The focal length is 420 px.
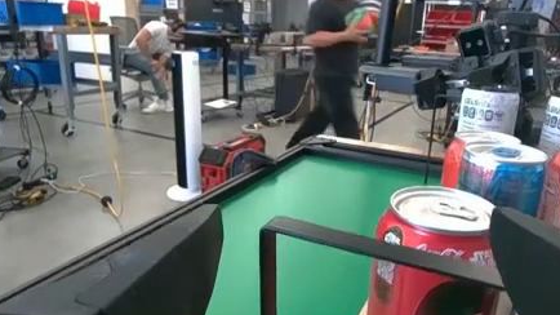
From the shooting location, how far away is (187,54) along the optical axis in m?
2.250

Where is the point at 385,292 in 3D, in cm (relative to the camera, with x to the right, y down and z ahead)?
(5.0, 6.4, 19.6)

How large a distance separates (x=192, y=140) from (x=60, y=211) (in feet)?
2.504

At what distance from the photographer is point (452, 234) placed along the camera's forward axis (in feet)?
0.579

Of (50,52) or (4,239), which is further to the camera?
(50,52)

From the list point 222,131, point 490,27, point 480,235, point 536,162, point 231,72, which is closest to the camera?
point 480,235

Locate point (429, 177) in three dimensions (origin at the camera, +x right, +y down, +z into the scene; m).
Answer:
(0.272, 0.036, 0.739)

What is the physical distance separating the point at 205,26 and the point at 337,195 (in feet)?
12.205

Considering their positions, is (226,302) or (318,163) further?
(318,163)

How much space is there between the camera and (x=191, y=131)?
7.807 feet

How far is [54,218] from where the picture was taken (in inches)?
86.53

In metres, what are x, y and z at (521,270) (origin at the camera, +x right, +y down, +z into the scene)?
(0.054, 0.025, 0.089)

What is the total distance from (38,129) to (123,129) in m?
0.638

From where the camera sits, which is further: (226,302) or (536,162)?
(226,302)

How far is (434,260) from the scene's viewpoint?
0.132 m

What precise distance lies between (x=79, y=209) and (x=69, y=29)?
1.593m

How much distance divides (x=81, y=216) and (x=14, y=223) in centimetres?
28.8

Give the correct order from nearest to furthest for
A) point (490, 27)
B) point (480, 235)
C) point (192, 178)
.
point (480, 235) < point (490, 27) < point (192, 178)

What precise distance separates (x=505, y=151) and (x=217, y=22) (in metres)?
4.139

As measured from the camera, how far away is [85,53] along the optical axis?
397.1 cm

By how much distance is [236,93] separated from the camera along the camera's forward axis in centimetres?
456.6

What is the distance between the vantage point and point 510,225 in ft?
0.308

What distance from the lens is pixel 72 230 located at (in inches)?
81.87
